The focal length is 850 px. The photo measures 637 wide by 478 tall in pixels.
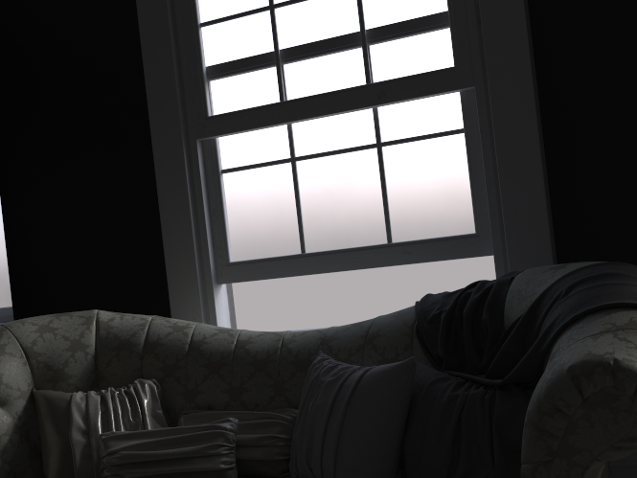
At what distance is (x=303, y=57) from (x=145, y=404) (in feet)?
5.70

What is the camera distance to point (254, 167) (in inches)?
162

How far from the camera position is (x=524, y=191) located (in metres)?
3.56

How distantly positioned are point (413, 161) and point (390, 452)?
149 cm

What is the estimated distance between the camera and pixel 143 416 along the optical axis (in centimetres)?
333

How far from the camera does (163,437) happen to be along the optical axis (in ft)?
10.2

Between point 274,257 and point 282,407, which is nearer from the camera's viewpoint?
point 282,407

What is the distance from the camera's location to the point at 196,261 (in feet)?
13.6

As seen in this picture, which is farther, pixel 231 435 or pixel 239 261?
pixel 239 261

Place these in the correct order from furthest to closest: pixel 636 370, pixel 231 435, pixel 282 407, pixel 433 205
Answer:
pixel 433 205
pixel 282 407
pixel 231 435
pixel 636 370

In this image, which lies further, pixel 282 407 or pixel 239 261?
pixel 239 261

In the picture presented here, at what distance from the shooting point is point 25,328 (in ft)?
11.6

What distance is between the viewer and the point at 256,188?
13.5 ft

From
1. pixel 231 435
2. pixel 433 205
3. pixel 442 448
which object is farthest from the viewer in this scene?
pixel 433 205

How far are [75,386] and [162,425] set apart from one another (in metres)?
0.44

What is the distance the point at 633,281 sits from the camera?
2.46 m

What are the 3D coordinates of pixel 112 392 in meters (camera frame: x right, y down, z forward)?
(-0.84, 0.62, 3.40)

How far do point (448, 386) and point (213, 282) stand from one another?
1.66m

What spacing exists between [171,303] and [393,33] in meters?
1.67

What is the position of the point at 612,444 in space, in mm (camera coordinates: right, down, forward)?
(676, 475, 1980)

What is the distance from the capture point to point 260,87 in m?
4.06

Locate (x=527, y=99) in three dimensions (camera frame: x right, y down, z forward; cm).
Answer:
(85, -57, 355)

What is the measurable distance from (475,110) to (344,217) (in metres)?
0.76
